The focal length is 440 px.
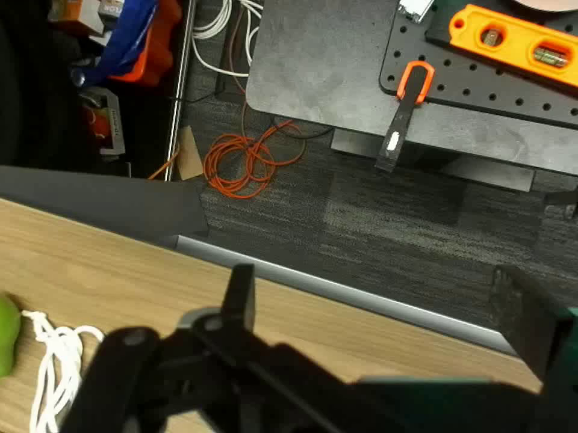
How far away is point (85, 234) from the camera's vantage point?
468 millimetres

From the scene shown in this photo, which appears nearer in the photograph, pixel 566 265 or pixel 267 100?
pixel 267 100

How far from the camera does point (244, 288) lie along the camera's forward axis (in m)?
0.135

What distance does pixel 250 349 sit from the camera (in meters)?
0.099

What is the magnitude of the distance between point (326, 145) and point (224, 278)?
3.757ft

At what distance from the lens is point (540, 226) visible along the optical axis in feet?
4.430

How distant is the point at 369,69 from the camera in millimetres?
487

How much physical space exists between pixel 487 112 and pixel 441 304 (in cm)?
109.7

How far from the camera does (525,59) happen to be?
0.418 metres

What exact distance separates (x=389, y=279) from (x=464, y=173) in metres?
0.420

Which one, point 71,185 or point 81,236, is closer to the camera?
point 81,236

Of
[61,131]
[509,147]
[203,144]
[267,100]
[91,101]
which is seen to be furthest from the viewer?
[203,144]

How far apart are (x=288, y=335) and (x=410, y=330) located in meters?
0.116

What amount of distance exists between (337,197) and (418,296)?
1.396 ft

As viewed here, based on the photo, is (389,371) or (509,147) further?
(509,147)

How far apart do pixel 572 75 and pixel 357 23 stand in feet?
0.719

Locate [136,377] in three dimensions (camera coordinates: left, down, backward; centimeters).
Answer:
(3.2, 3.4, -9.4)

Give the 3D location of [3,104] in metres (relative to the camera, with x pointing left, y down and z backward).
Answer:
(0.560, -0.219, -0.872)

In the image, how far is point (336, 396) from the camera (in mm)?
82

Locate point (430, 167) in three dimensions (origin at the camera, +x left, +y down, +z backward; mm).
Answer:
(-439, -152, -1365)

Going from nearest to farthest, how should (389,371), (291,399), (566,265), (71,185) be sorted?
(291,399), (389,371), (71,185), (566,265)

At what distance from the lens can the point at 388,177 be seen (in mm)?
1472

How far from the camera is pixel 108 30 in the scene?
1.244m
